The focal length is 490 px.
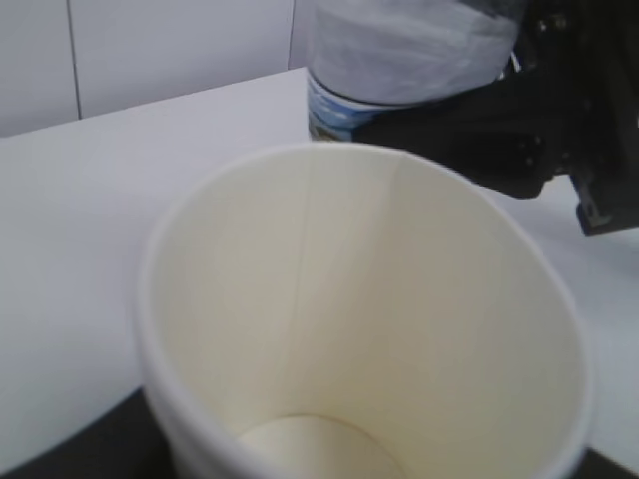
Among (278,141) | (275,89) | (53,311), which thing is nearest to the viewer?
(53,311)

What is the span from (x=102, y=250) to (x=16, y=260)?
39mm

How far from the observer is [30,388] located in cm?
18.4

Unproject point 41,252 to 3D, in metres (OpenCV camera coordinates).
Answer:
(-0.141, 0.015, 0.252)

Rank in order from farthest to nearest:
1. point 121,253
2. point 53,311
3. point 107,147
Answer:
point 107,147, point 121,253, point 53,311

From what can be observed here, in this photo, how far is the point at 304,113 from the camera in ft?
1.652

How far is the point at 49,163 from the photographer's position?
0.333 meters

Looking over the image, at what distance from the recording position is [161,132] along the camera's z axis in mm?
406

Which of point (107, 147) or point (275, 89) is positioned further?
point (275, 89)

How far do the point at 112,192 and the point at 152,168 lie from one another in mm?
43

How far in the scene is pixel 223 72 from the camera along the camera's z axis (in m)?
0.570

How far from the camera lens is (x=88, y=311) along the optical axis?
22.3 cm

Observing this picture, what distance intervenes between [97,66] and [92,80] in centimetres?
1.2

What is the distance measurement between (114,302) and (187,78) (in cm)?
34.8

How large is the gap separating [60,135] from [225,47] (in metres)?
0.246

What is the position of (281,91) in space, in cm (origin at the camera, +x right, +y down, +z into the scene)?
(-4.3, -14.9, 55.5)

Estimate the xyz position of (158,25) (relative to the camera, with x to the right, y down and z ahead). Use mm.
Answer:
(-150, -184, 461)

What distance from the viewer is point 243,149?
402mm

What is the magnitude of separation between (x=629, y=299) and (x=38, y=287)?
1.060 ft

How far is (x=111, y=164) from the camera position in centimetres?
34.6

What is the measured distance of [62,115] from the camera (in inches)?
15.90

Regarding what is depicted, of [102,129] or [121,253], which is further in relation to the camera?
[102,129]

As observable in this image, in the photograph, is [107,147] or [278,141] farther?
[278,141]
